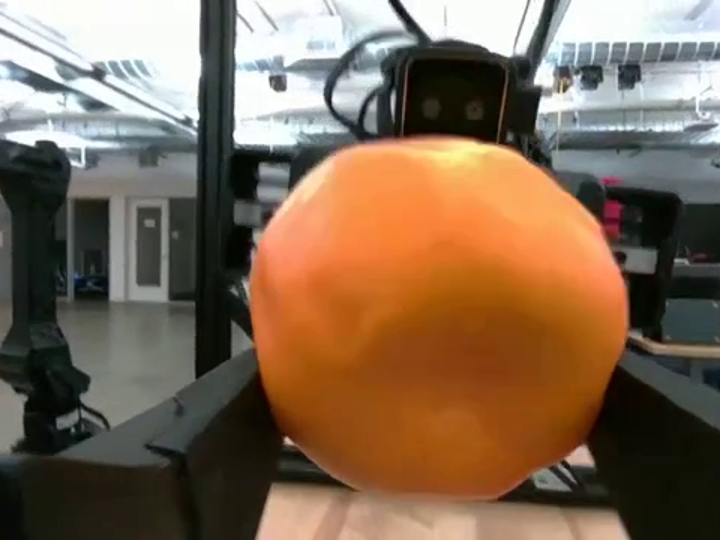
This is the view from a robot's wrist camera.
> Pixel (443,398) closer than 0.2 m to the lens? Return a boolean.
True
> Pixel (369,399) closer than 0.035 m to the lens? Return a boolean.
False
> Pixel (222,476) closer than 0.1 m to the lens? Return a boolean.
True
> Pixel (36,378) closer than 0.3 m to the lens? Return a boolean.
False
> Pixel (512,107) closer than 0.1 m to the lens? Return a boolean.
False
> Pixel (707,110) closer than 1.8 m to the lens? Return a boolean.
False
